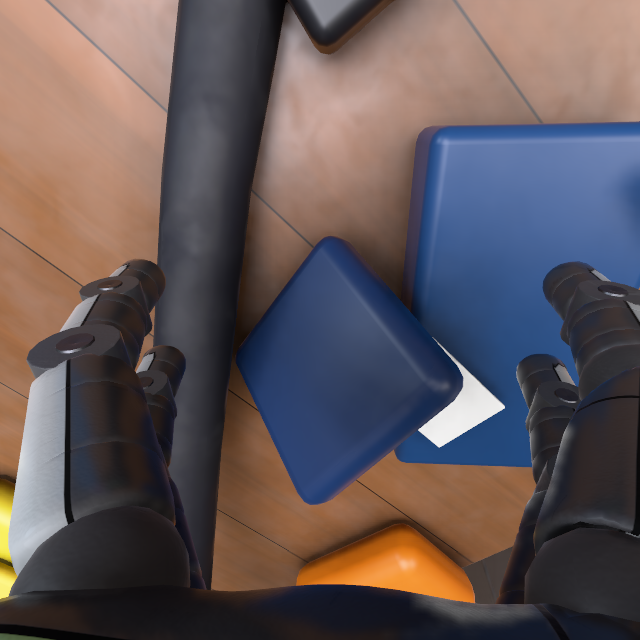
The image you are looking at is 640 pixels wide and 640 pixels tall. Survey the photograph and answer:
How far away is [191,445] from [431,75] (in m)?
0.259

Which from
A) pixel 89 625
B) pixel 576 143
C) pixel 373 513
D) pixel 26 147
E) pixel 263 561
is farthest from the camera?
pixel 263 561

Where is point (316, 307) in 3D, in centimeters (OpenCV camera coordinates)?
(-0.2, -0.7, 20.8)

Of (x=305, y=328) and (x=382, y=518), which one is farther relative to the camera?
(x=382, y=518)

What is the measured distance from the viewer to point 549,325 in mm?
202

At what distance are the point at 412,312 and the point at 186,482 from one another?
184mm

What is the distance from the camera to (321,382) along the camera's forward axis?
7.87 inches

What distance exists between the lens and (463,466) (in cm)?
32.9

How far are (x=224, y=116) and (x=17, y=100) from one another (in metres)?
0.135

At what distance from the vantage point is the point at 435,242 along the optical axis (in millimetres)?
184

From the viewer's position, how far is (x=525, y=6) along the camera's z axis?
0.176 metres

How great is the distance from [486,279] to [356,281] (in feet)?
0.226

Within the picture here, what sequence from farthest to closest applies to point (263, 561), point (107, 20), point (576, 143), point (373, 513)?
point (263, 561)
point (373, 513)
point (107, 20)
point (576, 143)

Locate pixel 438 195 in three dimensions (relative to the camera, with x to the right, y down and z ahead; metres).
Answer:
(0.057, -0.060, 0.173)

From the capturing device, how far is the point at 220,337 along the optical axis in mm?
221

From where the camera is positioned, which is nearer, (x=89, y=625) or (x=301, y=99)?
(x=89, y=625)

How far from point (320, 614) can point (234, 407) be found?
0.294m

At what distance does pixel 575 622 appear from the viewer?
33 mm

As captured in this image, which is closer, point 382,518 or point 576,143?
point 576,143

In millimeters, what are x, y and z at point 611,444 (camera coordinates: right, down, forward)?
(42, 18, 52)

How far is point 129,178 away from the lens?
226mm

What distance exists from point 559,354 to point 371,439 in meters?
0.125

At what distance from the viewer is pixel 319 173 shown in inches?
8.58
